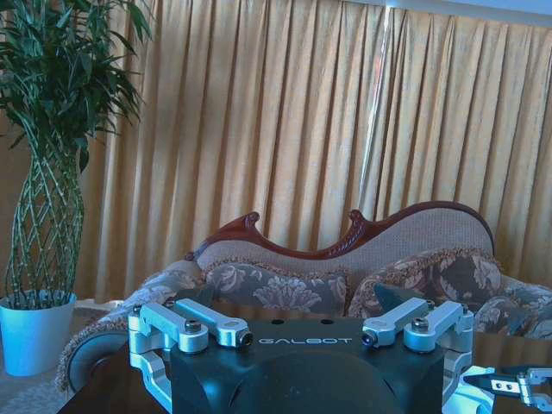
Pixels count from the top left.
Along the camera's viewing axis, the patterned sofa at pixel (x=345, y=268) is 1.71 metres out.
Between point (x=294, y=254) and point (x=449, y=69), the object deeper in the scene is point (x=449, y=69).
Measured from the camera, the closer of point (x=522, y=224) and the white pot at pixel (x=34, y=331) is the white pot at pixel (x=34, y=331).
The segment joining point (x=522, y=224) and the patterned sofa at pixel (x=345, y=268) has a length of 1.62 metres.
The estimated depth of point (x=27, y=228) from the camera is 1.65 metres.
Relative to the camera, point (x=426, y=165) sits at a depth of 2.43 metres.
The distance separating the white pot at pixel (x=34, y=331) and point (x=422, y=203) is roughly 2.10 metres.
